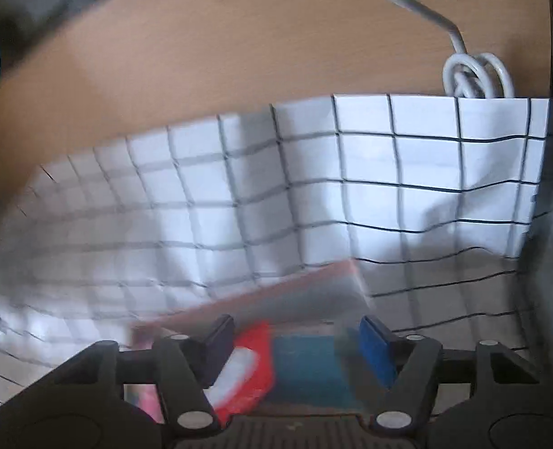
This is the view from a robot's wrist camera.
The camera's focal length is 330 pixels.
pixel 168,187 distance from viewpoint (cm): 28
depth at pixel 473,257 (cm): 25
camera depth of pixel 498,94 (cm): 15
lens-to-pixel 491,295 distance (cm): 24
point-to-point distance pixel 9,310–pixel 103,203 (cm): 27
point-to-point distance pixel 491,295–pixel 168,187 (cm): 29
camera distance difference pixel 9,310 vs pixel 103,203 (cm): 6
